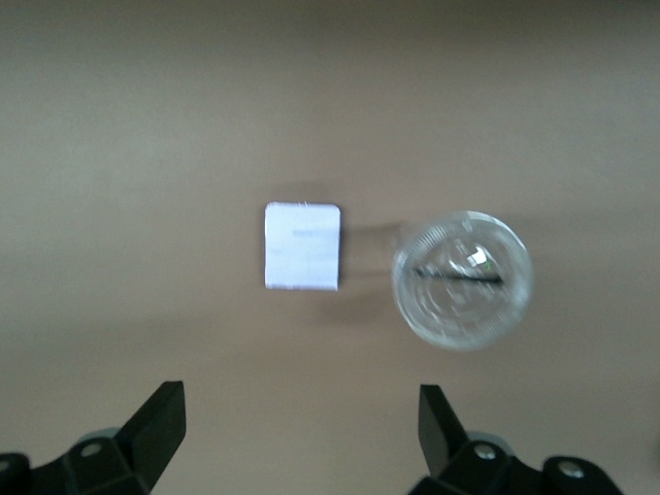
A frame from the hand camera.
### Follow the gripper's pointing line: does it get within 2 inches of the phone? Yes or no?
Yes

